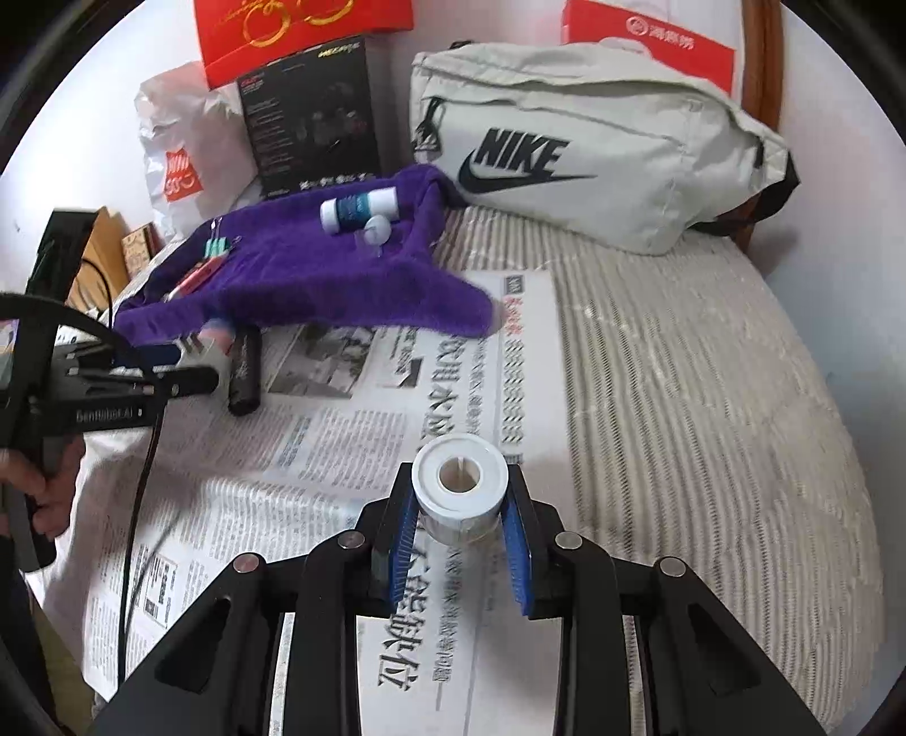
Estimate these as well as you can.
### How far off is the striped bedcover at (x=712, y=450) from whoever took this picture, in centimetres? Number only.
15.1

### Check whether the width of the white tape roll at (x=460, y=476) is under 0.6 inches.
nope

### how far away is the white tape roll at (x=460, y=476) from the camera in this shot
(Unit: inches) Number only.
4.2

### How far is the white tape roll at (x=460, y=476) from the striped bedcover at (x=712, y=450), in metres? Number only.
0.144

